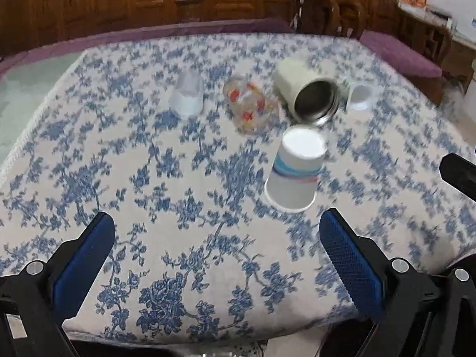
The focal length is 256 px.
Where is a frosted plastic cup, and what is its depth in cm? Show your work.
Position in the image: (187, 95)
Opposite edges: (176, 87), (203, 98)
Size in pixels = sqrt((203 - 176)**2 + (98 - 87)**2) = 29 px
Real size ~ 5.1 cm
Depth = focal length * real size / size in pixels = 256 * 5.1 / 29 = 45.0 cm
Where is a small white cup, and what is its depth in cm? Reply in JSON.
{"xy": [360, 97], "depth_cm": 45.0}
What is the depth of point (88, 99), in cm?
50.9
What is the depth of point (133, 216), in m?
0.294
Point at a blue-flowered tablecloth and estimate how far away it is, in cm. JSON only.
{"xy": [177, 191], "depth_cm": 32.6}
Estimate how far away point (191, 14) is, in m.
1.319
